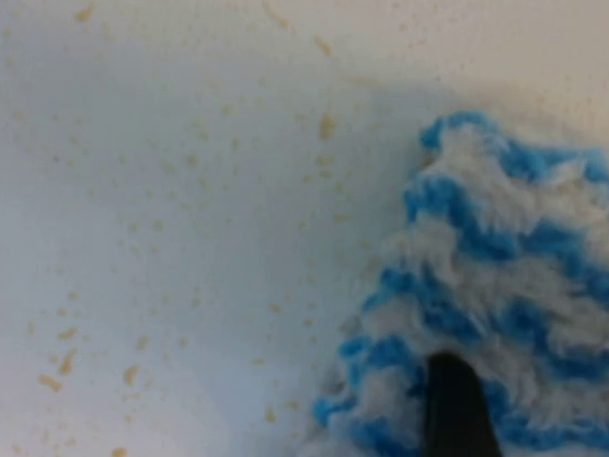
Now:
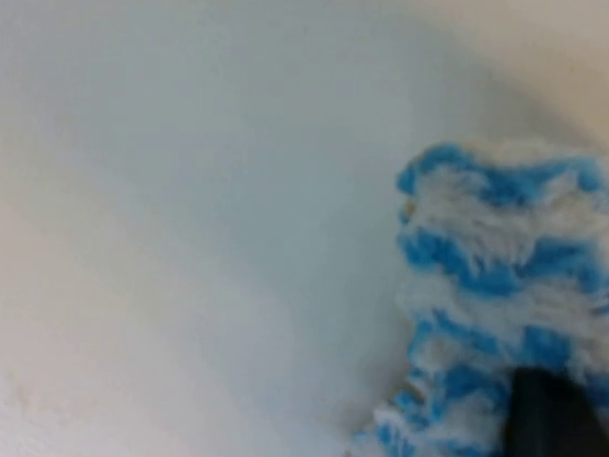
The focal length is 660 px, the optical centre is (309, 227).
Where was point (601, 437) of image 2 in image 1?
on the gripper
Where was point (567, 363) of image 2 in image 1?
moved
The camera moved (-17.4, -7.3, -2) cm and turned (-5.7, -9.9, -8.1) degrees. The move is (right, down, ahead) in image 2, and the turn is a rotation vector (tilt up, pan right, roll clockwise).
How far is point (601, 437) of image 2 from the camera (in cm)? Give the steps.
In image 1: it moves with the camera, so can't triangulate
Estimated depth ≈ 8.8 cm
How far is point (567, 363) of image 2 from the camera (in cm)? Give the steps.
In image 1: it moved, so can't triangulate
Estimated depth ≈ 11.0 cm
